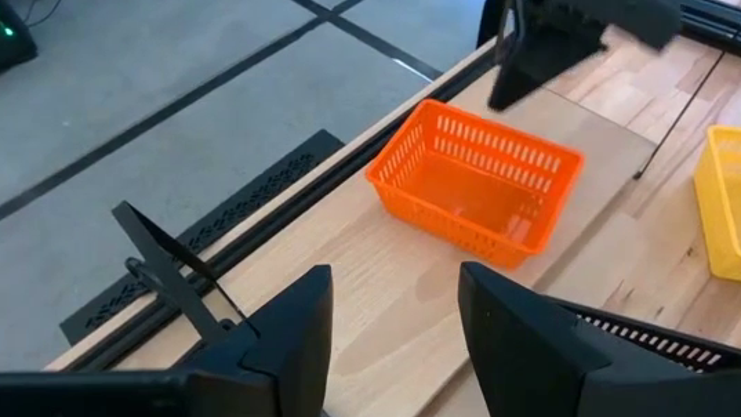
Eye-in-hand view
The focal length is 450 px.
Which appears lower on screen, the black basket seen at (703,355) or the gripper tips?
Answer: In the camera image, the black basket seen at (703,355) appears lower than the gripper tips.
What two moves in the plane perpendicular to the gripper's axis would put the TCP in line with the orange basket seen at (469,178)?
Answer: You'd move 10.4 cm to the right and 7.1 cm down.
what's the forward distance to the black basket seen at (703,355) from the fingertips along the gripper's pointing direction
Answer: The black basket seen at (703,355): 18.2 cm.
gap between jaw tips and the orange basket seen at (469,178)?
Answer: My estimate: 35.4 cm.
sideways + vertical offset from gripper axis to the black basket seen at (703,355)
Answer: 25.6 cm to the right and 16.7 cm down.
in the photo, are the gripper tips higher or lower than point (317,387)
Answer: In the photo, the gripper tips appear higher than point (317,387).
